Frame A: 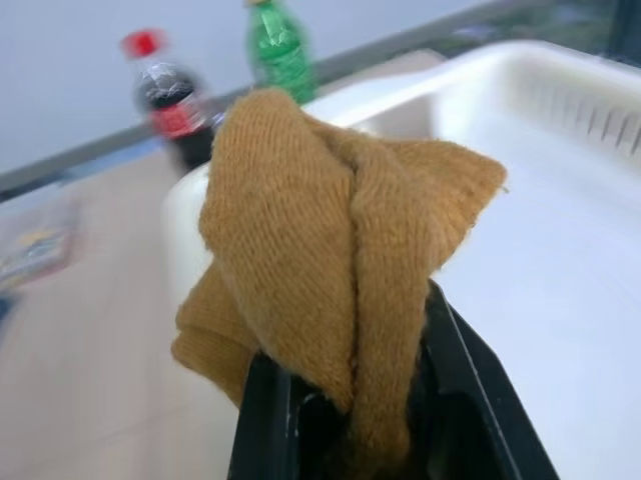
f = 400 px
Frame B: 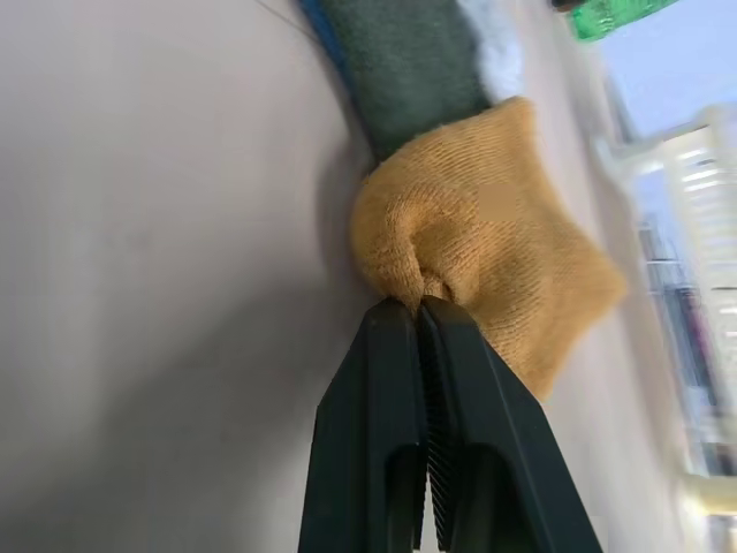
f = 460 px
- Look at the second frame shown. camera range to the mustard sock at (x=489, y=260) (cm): 11.4
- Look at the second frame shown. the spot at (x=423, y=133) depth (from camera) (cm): 13.0
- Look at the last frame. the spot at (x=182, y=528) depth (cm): 6.6
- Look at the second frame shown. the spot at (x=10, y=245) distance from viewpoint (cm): 5.8
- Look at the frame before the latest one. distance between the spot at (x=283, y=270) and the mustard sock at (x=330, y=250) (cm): 0.8
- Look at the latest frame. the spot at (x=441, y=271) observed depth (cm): 10.3
